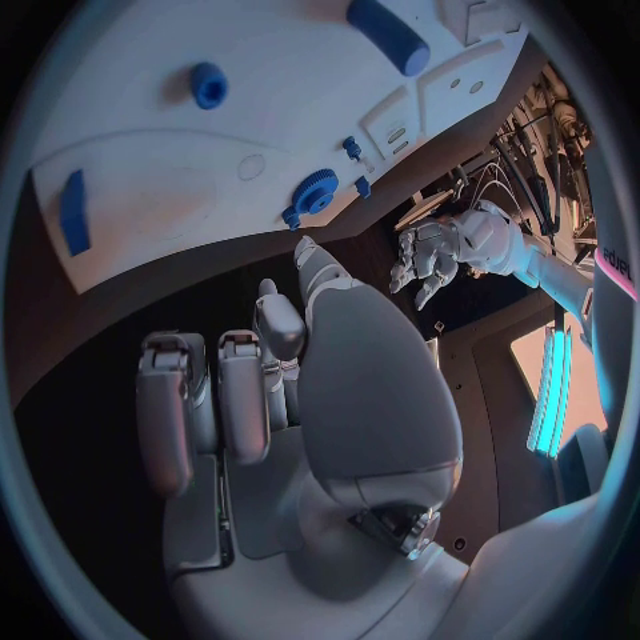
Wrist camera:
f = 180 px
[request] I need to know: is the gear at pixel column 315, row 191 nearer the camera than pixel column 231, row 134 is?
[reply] no
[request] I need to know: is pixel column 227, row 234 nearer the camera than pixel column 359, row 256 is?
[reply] yes
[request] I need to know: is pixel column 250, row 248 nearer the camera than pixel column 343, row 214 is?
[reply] yes
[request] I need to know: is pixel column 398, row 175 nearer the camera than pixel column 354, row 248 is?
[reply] yes
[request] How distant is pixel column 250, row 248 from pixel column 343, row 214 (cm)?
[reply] approx. 22.7 centimetres
